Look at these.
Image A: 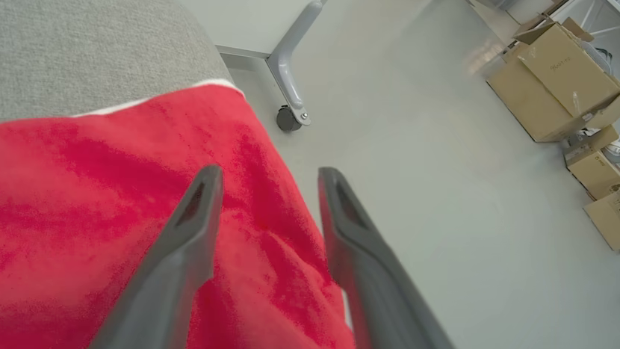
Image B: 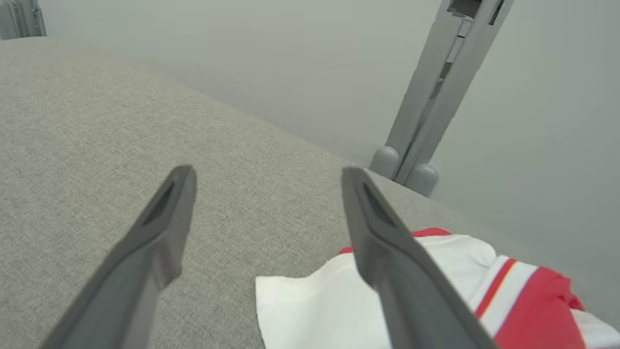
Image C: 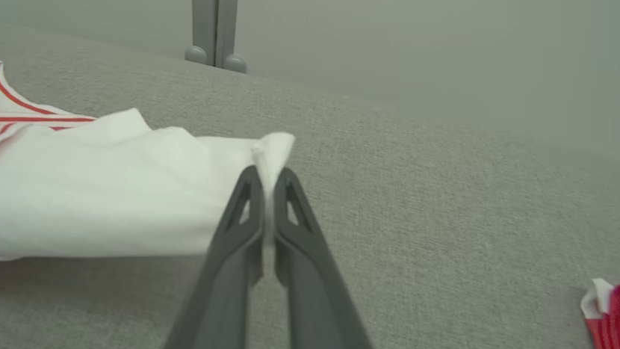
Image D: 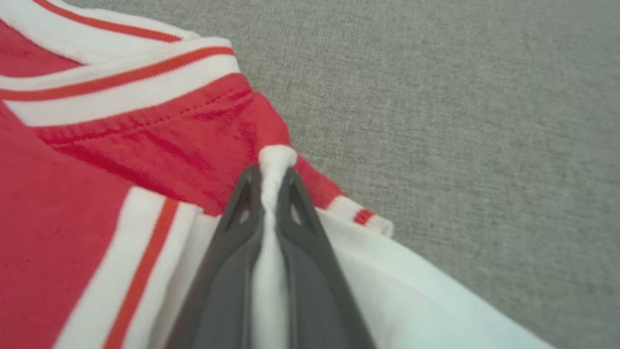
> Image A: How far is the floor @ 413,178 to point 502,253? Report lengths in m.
approximately 0.37 m
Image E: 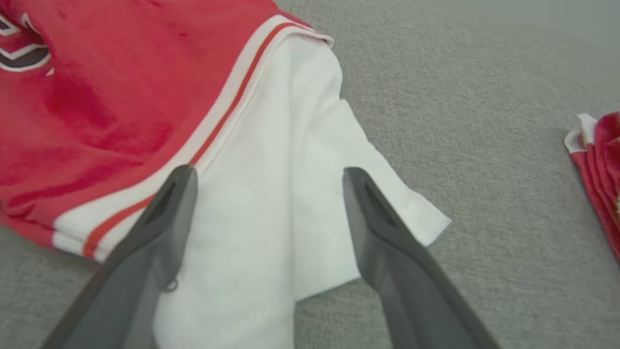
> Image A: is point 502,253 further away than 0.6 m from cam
yep
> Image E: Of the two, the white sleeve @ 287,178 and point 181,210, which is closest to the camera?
point 181,210
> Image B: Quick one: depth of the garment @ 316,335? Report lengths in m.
approximately 0.20 m
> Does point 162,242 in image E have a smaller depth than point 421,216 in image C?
yep
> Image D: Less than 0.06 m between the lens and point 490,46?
nope
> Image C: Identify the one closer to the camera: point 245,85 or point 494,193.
point 494,193
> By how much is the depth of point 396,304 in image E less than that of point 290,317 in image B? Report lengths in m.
0.14 m
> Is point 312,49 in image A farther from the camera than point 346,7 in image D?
yep
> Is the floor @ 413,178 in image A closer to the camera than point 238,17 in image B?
nope
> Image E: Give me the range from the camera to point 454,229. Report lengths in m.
approximately 0.15 m
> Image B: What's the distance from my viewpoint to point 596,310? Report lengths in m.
approximately 0.30 m
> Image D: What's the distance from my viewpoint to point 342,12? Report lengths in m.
approximately 0.15 m
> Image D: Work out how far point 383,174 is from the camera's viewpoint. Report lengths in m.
approximately 0.11 m
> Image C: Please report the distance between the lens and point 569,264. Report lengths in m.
approximately 0.24 m
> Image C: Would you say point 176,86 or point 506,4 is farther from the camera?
point 506,4
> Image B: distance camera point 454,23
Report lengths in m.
approximately 0.51 m
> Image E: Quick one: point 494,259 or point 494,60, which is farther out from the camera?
point 494,60
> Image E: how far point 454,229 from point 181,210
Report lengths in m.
approximately 0.11 m
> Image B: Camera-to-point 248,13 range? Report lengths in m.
approximately 0.62 m
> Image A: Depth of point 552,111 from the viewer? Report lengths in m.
approximately 1.94 m
